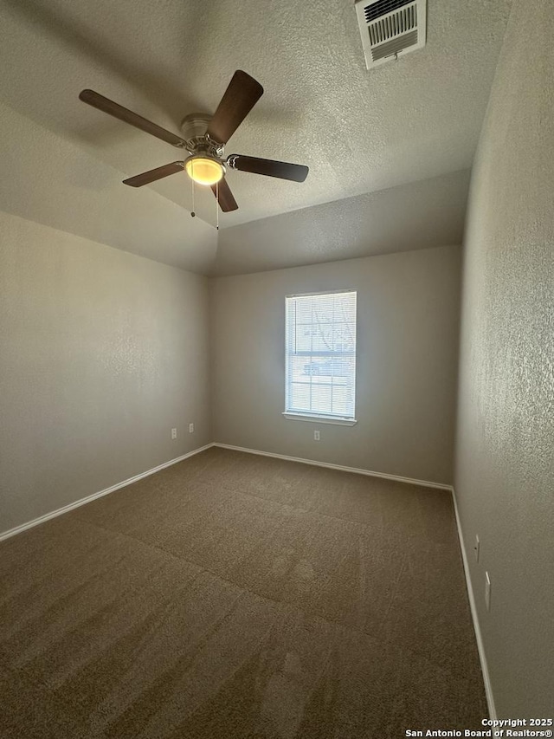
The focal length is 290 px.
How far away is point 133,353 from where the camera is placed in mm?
3311

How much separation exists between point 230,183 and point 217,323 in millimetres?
2165

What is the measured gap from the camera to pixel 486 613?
4.27 feet

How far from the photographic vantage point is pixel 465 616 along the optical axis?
5.25ft

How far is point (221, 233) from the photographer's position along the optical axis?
3.36m

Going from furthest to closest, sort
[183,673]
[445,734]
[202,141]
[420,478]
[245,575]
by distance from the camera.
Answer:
[420,478] → [245,575] → [202,141] → [183,673] → [445,734]

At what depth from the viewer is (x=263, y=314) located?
3971 millimetres

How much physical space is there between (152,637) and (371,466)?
2.61m

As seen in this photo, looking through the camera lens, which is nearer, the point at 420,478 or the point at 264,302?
the point at 420,478

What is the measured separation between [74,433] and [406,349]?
3469 millimetres

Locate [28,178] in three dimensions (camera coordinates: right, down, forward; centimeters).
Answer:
(-176, -135, 208)

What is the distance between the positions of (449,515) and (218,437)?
3.05m

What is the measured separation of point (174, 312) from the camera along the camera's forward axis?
378cm

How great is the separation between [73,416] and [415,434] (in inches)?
137

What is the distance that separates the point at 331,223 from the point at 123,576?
10.9 ft

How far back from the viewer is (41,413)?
2539 mm

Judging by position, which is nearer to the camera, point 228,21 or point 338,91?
point 228,21

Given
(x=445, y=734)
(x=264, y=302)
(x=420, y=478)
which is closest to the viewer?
(x=445, y=734)

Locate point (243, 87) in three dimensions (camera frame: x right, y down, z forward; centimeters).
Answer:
(-13, -114, 118)

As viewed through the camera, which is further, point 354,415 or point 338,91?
point 354,415

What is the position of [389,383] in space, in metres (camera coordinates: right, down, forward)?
(1.28, 0.16, 3.30)

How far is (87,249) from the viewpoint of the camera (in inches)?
112

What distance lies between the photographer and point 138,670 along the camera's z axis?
4.38 ft
